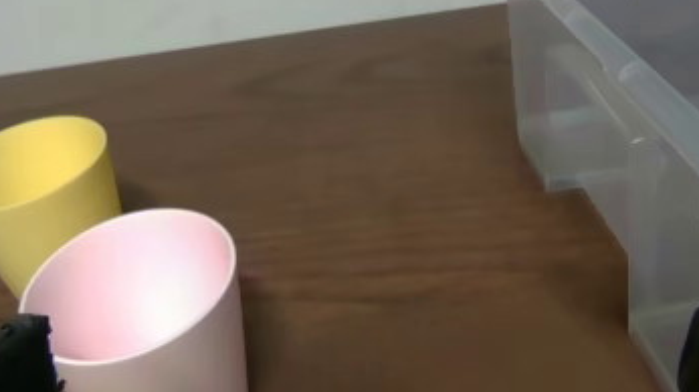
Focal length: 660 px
The separation between the fingertips and the pink cup seen at (132, 289) measures 20.7 centimetres.
The distance from the fingertips to the yellow cup seen at (11, 209) is 24.1 centimetres.
